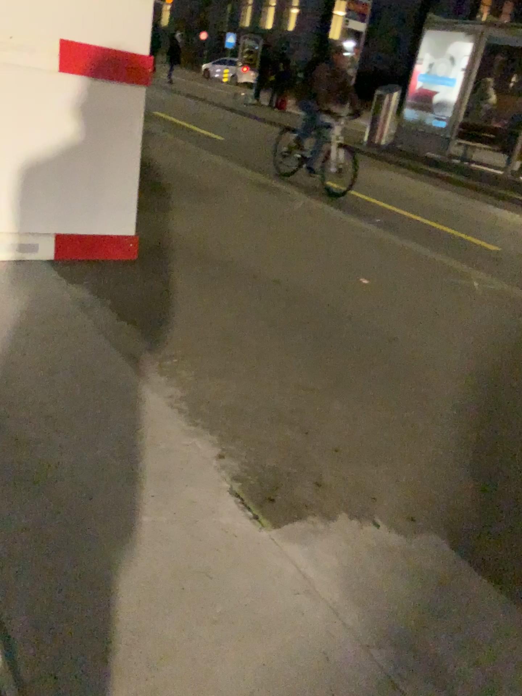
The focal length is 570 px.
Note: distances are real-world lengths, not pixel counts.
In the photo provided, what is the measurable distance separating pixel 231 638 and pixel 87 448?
2.47 feet

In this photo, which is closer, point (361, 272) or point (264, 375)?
point (264, 375)

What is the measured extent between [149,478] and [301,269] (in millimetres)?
2555

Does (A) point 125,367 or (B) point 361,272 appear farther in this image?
(B) point 361,272

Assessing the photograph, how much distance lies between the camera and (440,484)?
1.99m

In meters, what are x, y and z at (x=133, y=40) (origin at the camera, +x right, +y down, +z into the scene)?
(-0.65, -1.54, 2.95)

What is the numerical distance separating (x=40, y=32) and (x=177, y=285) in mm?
1389

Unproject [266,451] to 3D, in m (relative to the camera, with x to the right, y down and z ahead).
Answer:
(0.02, 0.38, 1.95)

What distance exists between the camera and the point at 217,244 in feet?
13.5

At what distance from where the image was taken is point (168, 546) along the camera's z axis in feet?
4.83

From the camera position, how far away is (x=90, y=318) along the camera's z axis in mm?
2635

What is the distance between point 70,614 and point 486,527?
4.16ft

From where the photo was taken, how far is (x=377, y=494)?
1856 millimetres

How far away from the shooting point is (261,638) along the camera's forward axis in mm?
1280

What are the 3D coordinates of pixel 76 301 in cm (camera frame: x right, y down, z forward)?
(-89, -19, 279)

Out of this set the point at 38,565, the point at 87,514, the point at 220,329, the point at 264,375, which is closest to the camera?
the point at 38,565

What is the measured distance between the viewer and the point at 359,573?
4.99 feet

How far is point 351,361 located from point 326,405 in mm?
501

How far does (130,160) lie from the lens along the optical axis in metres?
3.22

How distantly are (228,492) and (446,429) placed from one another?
1063mm

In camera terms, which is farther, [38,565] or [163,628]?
[38,565]

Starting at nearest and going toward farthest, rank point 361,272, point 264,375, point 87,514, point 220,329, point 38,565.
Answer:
point 38,565 → point 87,514 → point 264,375 → point 220,329 → point 361,272

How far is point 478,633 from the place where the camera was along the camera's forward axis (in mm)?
1422
